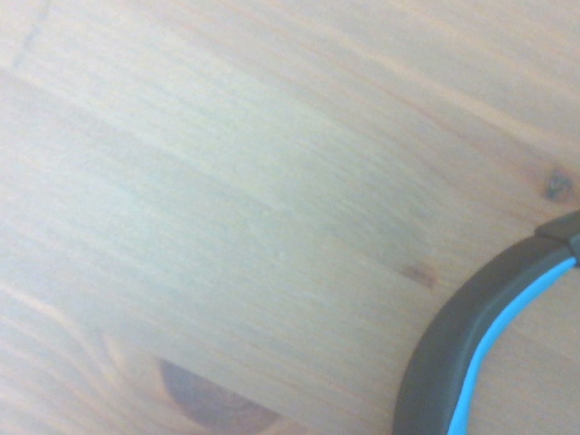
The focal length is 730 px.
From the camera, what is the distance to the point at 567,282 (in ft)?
0.636

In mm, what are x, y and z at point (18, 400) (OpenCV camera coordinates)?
(-66, 45, 177)

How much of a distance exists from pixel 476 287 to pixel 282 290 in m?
0.048

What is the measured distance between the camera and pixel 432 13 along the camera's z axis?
0.626ft

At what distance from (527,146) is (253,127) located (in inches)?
2.84

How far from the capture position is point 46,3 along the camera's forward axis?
0.589 ft

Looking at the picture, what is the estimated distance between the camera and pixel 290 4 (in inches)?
7.34

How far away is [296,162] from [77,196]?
0.181 feet

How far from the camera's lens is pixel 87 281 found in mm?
179

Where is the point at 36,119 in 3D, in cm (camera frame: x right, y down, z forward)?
(-6.2, -2.4, 17.9)

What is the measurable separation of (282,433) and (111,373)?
46 mm

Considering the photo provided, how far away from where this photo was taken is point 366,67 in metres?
0.189

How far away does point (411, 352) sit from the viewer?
18.9cm

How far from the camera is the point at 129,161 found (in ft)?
0.595

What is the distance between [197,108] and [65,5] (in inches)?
1.59

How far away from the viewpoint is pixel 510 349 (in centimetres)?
19.2

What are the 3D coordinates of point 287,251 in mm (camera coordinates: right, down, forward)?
(-1, 9, 186)

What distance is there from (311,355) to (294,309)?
0.013m
